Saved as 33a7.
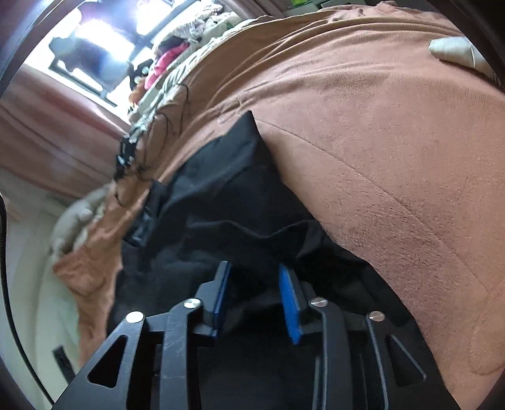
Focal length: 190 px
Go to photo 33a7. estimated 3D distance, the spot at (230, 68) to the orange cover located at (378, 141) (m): 0.401
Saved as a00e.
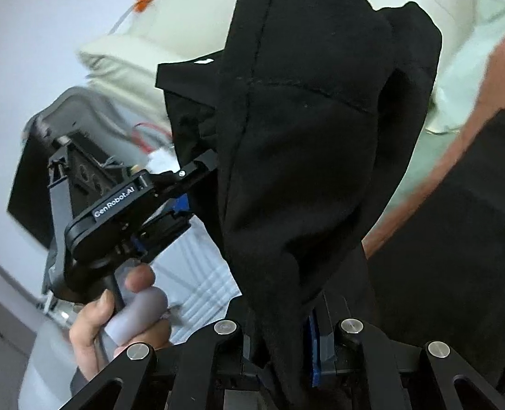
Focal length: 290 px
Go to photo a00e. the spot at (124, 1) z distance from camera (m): 0.558
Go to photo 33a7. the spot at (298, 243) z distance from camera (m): 0.105
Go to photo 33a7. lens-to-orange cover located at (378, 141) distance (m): 0.106
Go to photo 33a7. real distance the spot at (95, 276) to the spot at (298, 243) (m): 0.771
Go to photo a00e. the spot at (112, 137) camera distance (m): 0.678
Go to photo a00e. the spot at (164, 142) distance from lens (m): 0.515
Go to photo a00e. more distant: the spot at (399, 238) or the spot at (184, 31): spot at (184, 31)
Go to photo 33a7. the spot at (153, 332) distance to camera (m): 0.060
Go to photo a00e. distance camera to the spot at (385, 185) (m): 0.088
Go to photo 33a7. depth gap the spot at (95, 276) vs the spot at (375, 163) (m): 0.421
